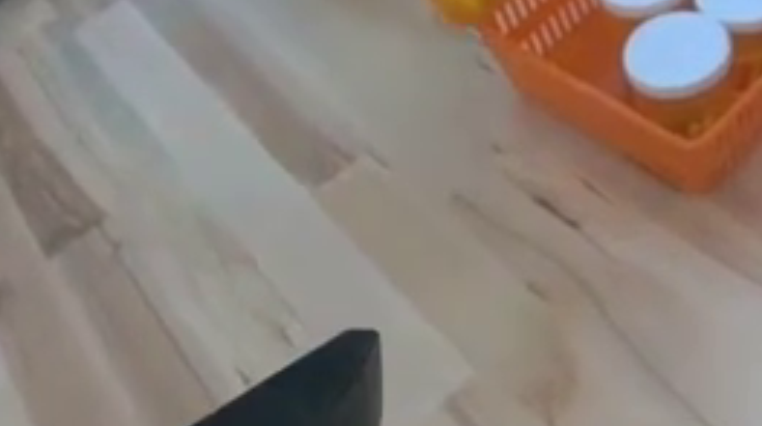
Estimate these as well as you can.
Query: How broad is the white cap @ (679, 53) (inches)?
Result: Roughly 1.8 in
